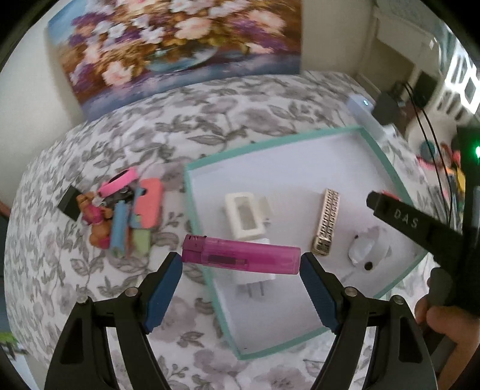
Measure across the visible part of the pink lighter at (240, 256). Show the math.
Physical size ≈ 1.9 cm
Endpoints: (239, 270), (242, 241)
Size in the image = √((242 - 239)² + (270 - 241)²) = 29 px
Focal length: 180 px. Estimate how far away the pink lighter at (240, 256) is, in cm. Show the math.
Depth = focal length × physical size / size in the image = 180 × 1.9 / 29 = 11.8 cm
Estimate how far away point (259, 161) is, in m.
0.244
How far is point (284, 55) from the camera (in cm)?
31.4
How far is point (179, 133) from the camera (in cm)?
28.4
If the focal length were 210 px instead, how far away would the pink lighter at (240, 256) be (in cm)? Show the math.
Depth = focal length × physical size / size in the image = 210 × 1.9 / 29 = 13.8 cm
